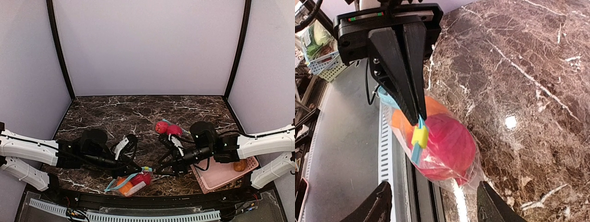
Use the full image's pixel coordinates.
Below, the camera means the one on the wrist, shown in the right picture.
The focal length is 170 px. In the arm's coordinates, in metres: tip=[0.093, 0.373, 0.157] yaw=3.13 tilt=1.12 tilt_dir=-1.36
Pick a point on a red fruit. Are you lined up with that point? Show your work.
Red fruit: at (448, 144)
Spot straight below the gripper: (479, 199)
Gap right in the image ≈ -0.003 m
Gap up in the image ≈ 0.046 m
Image right, in the arm's axes = (cos(yaw), sin(yaw)) = (cos(3.13), sin(3.13)) = (-1.000, 0.012)
Image up, in the arm's axes = (-sin(yaw), cos(yaw)) = (-0.012, -1.000)
Move = gap right * image right + gap up * image up = -0.003 * (-1.000, 0.012) + 0.046 * (-0.012, -1.000) = (0.002, -0.046) m
Goal = tip + move = (0.093, 0.373) + (0.002, -0.046) = (0.095, 0.327) m
Distance to move = sqrt(0.002^2 + (-0.046)^2) = 0.046 m
Lined up (within 0.02 m)? 0.046 >= 0.02, so no
